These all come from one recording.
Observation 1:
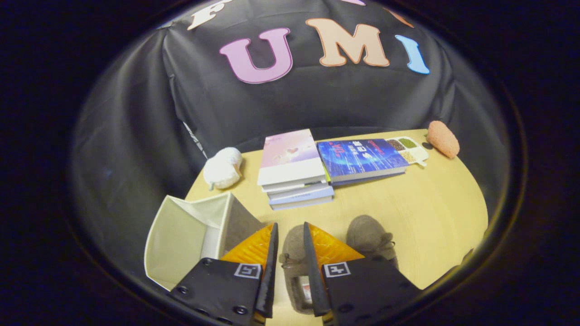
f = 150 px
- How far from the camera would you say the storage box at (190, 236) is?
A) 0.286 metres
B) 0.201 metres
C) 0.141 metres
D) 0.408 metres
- A)
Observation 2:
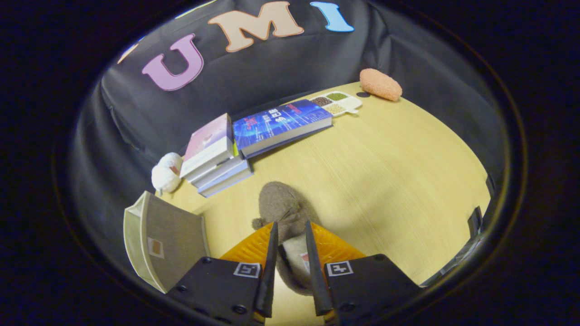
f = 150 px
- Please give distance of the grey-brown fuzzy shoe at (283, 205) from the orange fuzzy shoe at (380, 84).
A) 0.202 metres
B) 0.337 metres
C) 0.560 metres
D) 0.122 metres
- C)
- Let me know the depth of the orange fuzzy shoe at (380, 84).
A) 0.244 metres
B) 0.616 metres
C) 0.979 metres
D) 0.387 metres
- D)
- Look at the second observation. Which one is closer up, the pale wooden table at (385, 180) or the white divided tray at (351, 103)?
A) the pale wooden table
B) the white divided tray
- A)
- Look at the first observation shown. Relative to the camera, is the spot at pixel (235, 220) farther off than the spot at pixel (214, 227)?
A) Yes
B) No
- B)
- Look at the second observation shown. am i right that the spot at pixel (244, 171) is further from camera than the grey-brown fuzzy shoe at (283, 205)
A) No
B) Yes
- B)
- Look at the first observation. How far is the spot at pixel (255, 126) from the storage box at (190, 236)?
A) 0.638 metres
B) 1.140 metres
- A)
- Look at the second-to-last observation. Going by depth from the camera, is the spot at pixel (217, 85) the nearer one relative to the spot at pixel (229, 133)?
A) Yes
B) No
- A)
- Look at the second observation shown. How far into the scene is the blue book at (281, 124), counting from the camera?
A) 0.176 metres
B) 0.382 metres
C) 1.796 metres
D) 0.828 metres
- B)
